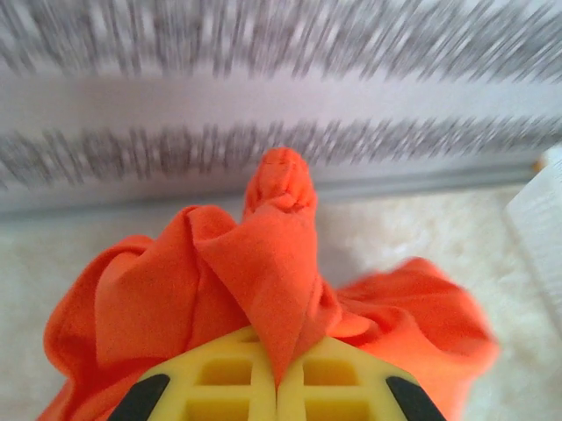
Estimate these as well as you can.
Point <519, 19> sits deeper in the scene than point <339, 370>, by 7.5 inches.
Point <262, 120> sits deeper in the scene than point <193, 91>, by 2.0 inches.
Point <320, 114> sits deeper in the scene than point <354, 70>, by 1.7 inches.
